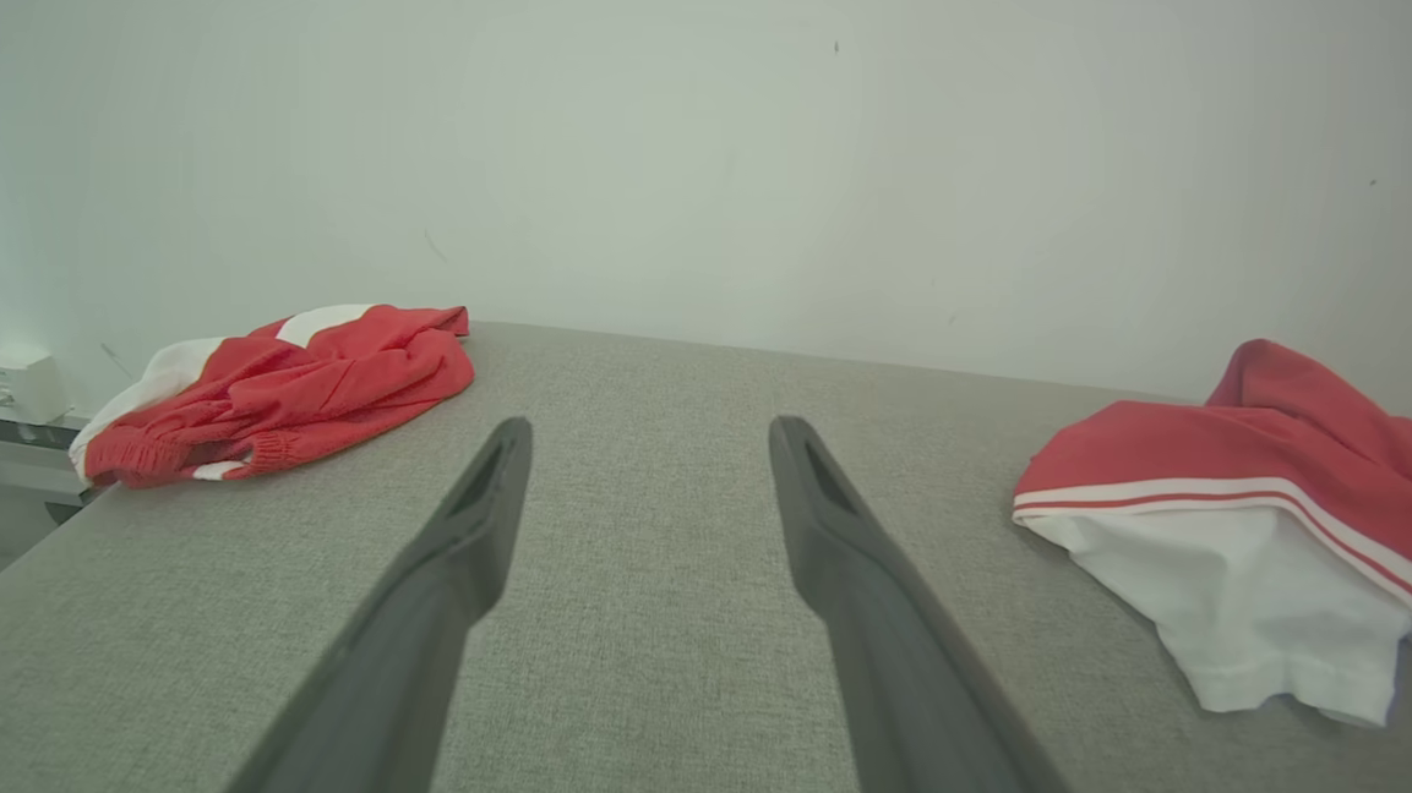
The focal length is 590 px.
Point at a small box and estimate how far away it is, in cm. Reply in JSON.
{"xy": [11, 381], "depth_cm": 70.5}
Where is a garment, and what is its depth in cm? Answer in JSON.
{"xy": [1232, 530], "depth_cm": 22.6}
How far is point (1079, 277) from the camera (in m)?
0.607
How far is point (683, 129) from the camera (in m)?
0.573
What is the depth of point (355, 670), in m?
0.061
